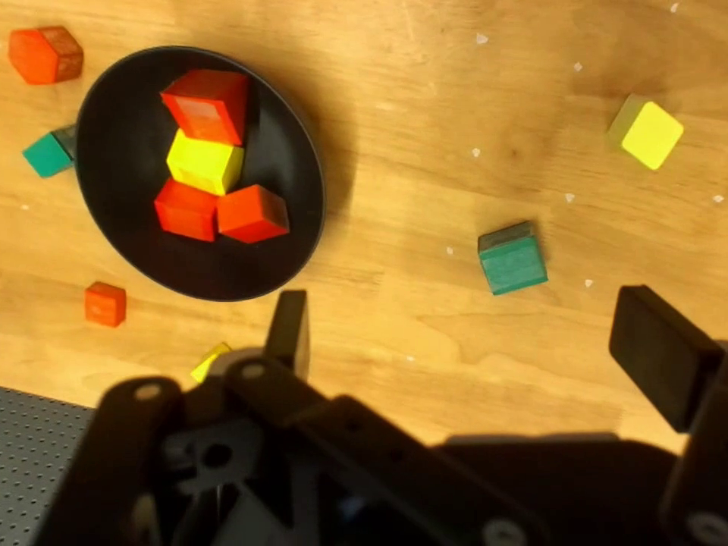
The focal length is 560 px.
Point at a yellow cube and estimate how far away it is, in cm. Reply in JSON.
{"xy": [650, 134], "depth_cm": 32.6}
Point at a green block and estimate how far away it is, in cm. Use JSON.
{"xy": [48, 154], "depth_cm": 41.4}
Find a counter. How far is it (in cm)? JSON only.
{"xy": [398, 325], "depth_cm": 46.0}
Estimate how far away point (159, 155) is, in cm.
40.4
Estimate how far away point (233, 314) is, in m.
0.489
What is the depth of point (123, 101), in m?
0.361
